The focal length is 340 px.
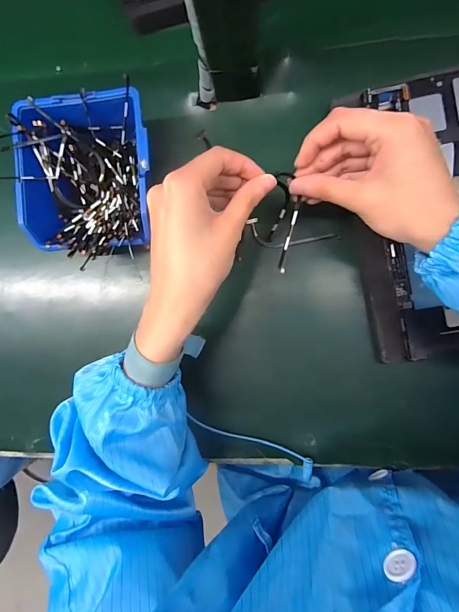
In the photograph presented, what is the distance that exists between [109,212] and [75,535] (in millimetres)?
264

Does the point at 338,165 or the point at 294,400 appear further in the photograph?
the point at 294,400

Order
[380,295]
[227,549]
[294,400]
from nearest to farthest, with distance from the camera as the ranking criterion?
[227,549] < [380,295] < [294,400]

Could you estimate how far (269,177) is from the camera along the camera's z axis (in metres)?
0.23

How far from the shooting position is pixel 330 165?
24.7 cm

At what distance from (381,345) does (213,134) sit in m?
0.26

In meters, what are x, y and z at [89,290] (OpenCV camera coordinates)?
(-0.143, -0.016, 0.350)

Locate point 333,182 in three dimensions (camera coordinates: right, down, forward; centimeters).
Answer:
(7.2, -8.5, 23.6)

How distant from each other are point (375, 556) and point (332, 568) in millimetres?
28

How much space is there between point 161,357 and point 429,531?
20.6 centimetres

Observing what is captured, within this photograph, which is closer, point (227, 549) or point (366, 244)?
point (227, 549)

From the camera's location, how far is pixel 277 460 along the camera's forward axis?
0.33m

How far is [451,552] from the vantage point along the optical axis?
203 mm

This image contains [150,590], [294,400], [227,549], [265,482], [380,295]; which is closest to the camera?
[150,590]

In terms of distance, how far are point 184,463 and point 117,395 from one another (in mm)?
77

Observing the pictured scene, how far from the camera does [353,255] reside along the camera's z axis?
1.034ft

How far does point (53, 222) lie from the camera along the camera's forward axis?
31.8 centimetres

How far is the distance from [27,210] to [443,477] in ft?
1.44

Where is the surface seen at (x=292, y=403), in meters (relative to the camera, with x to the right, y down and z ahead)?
(0.062, 0.097, 0.339)

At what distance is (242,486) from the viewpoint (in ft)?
1.29

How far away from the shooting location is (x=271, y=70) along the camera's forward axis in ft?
1.04

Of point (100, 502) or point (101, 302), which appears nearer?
point (100, 502)

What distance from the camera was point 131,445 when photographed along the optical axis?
0.24 metres
